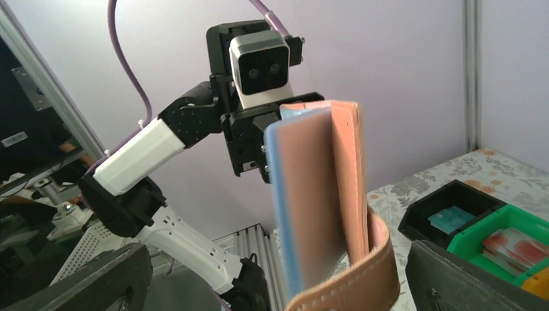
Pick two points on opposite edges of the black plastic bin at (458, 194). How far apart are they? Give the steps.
Physical size ≈ 18.5 cm
Edge pixels: (410, 239), (478, 190)
Size in pixels = √((478 - 410)² + (239 - 190)²) = 84 px
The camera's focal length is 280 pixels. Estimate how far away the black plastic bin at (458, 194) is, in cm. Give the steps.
Distance from the camera = focal length · physical size / size in pixels = 280 · 18.5 / 84 = 61.7 cm
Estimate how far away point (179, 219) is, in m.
0.512
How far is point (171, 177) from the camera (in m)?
0.767
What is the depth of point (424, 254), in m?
0.087
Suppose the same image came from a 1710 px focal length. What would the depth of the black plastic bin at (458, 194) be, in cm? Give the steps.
Distance from the camera = focal length · physical size / size in pixels = 1710 · 18.5 / 84 = 376.6 cm
